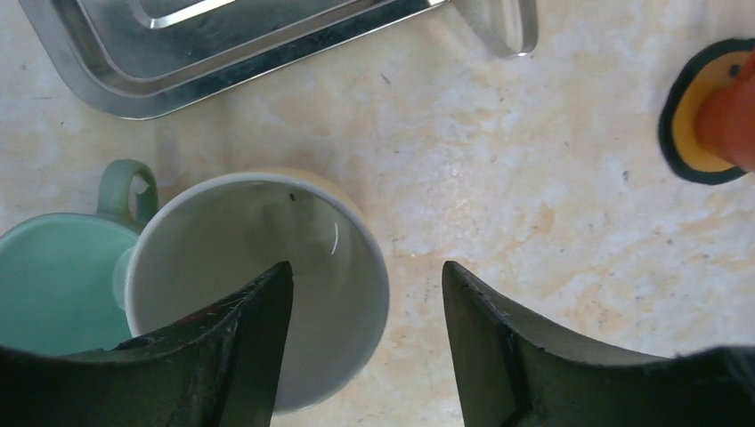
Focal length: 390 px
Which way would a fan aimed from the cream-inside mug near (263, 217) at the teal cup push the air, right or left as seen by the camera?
left

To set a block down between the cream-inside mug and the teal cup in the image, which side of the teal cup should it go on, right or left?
right

